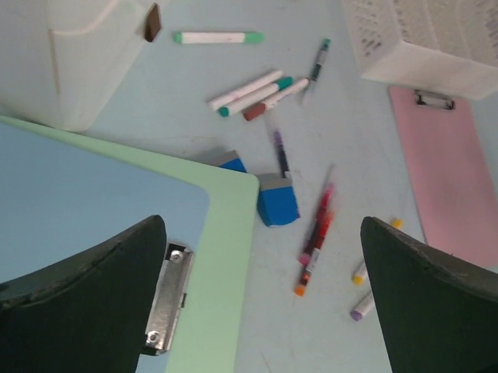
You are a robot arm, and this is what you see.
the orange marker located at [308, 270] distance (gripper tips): 26 centimetres
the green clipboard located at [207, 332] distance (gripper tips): 22 centimetres
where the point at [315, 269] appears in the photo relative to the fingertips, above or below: below
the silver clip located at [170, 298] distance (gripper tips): 21 centimetres
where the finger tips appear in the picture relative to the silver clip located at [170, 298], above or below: above
